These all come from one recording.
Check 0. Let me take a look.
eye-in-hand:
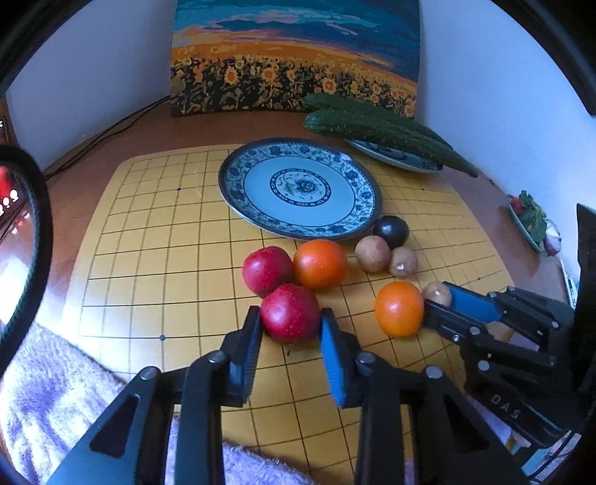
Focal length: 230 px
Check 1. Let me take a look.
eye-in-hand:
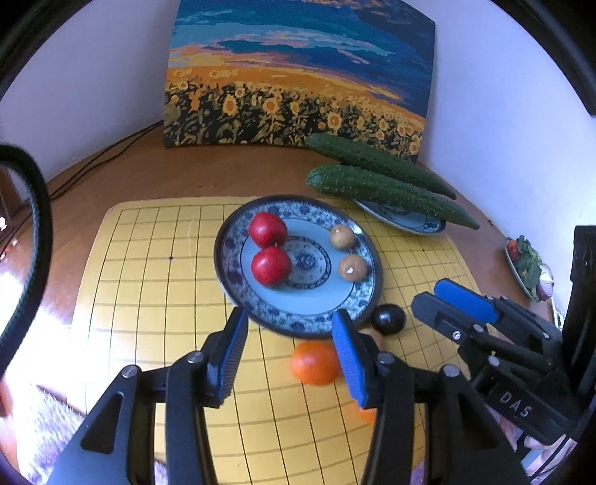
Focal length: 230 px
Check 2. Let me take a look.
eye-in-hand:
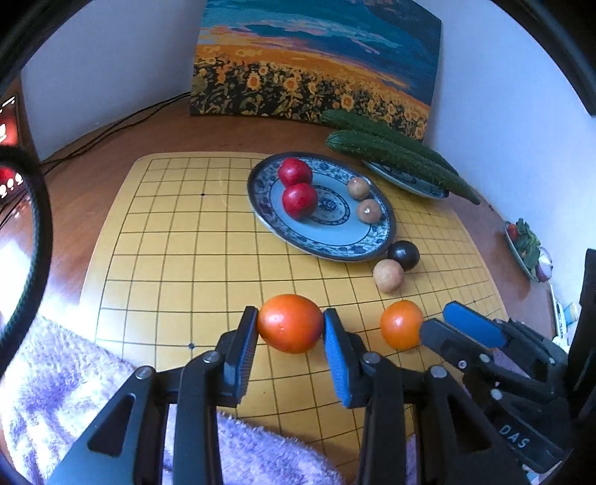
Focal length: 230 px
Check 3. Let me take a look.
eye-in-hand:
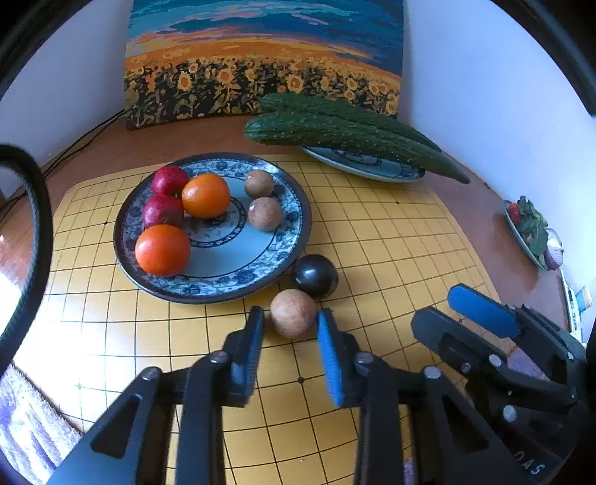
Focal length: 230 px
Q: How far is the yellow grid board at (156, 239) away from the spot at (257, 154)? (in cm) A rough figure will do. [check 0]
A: They're about 13 cm apart.
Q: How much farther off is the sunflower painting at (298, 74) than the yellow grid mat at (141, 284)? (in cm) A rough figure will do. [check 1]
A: Just about 12 cm.
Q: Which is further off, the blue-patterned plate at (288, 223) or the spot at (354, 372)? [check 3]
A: That would be the blue-patterned plate at (288, 223).
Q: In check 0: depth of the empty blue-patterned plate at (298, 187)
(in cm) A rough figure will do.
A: Roughly 20 cm.
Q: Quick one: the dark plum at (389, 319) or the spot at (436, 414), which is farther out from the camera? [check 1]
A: It would be the dark plum at (389, 319).
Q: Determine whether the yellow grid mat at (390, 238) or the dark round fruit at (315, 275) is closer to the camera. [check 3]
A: That's the dark round fruit.
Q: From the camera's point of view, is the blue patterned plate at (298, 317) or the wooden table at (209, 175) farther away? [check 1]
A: That would be the wooden table.
